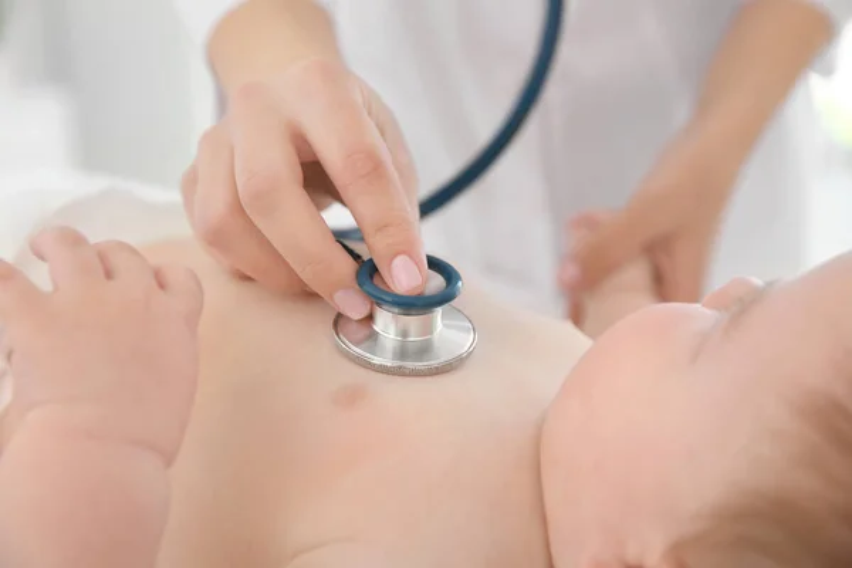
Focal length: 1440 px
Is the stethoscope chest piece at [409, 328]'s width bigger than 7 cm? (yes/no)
No.
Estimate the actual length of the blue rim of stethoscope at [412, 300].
close to 3.2 cm
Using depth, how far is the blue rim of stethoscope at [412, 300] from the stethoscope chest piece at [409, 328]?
That's roughly 2.0 cm.
